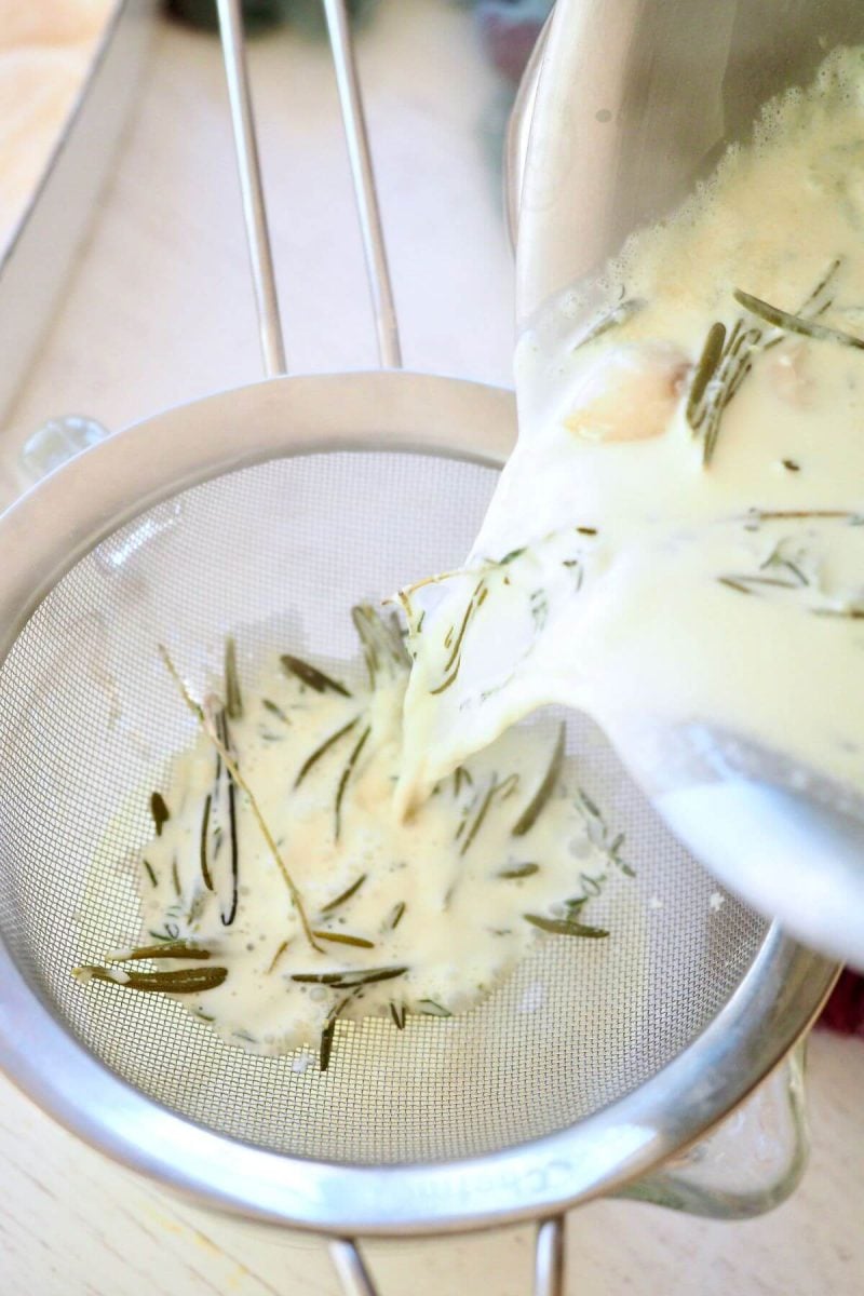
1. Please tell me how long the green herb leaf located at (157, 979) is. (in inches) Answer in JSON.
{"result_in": 1.0}
